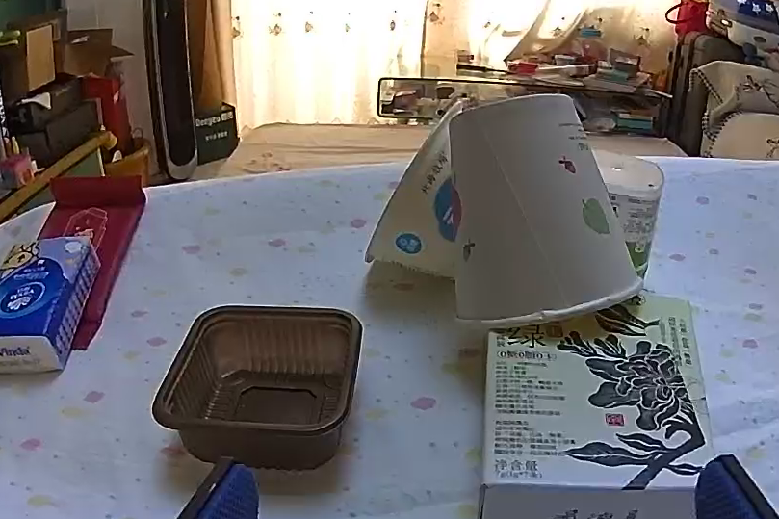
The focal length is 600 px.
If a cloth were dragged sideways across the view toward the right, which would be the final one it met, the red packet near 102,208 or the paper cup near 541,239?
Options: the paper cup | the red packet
the paper cup
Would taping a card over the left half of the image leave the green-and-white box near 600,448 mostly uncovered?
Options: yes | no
yes
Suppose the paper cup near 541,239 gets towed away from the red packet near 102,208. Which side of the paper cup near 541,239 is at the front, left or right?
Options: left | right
right
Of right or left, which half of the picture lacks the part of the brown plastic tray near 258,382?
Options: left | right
right
